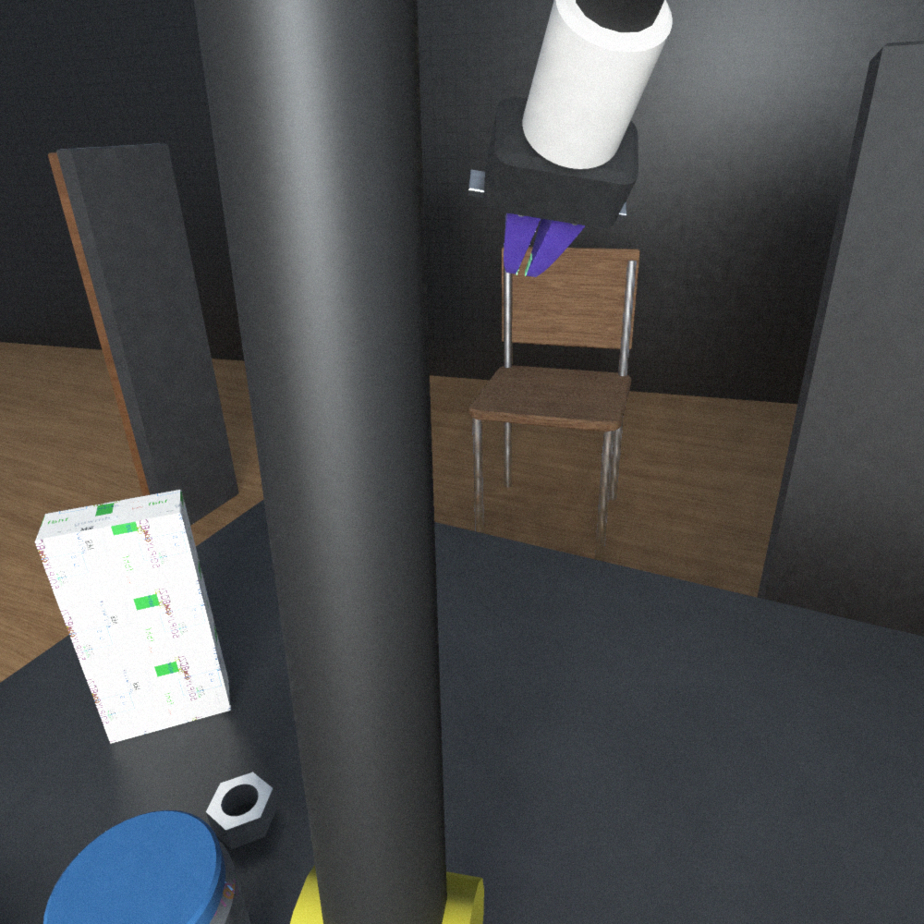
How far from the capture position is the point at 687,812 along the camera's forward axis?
1.536ft

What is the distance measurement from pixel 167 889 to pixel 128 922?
0.019 m

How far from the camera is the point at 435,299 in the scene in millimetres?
3399

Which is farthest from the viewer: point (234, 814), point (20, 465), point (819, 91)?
point (20, 465)

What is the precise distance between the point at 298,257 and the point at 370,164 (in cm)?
2.1

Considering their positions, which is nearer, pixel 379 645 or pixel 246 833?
pixel 379 645

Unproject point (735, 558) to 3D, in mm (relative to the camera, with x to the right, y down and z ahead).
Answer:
(827, 292, 2051)

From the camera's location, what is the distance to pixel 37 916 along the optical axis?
1.374ft

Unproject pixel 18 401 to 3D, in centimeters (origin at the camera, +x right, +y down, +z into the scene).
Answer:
(-224.8, -30.6, 342.9)

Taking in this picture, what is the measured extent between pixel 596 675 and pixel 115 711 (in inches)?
15.32

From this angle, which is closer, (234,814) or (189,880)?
(189,880)

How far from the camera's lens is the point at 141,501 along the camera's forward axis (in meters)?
0.492

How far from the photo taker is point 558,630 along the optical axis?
63.7cm

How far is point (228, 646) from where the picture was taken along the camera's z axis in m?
0.631

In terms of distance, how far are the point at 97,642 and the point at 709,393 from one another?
10.162ft

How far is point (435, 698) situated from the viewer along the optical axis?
0.601 ft

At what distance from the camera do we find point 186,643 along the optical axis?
20.47 inches

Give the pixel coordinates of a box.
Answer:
(137, 612)
